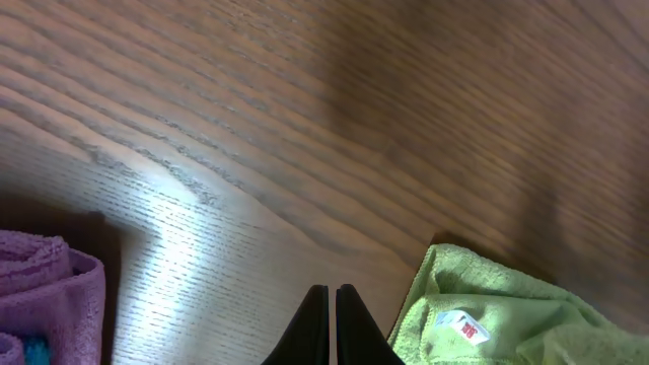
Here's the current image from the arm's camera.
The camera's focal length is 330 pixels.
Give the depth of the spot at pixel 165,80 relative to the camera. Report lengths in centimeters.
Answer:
About 17.5 cm
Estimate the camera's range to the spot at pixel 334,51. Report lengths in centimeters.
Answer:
About 18.4 cm
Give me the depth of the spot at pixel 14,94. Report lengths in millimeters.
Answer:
About 165 mm
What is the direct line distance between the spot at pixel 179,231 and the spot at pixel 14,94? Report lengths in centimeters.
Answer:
About 10.6 cm
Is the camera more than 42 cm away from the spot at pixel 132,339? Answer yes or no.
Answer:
No
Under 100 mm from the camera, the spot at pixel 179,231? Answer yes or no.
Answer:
No
